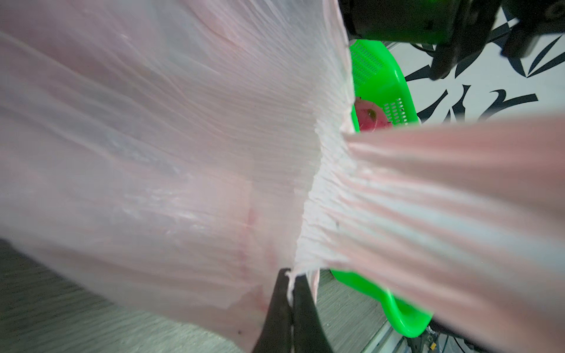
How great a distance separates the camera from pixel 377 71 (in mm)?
383

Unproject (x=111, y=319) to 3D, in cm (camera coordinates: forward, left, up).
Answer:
(12.9, 11.5, -9.2)

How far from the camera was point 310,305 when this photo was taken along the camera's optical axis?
0.236 feet

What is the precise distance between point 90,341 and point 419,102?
2.910ft

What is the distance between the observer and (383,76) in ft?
1.27

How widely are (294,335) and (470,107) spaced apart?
0.83 m

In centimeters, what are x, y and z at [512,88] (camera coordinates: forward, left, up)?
(55.5, -63.8, 21.8)

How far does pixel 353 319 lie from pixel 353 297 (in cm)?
2.6

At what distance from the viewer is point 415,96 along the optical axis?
70.3 centimetres

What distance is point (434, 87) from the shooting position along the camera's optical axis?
66.6cm

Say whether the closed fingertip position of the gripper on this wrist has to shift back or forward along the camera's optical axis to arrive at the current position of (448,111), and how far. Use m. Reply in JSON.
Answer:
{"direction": "forward", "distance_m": 0.556}

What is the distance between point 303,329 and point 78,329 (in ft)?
0.49

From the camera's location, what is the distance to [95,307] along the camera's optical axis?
0.13 meters

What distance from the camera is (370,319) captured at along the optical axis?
313 mm

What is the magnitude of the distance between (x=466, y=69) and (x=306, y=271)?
791 mm

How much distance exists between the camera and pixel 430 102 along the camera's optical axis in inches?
26.69

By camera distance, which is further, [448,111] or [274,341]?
[448,111]

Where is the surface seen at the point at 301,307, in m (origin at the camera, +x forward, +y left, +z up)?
(0.071, -0.005, -0.046)

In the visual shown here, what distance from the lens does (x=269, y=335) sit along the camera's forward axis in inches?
2.37

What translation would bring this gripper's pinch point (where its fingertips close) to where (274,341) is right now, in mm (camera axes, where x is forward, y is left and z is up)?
(-37, 4, 3)

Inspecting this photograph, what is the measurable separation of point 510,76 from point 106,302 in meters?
0.92
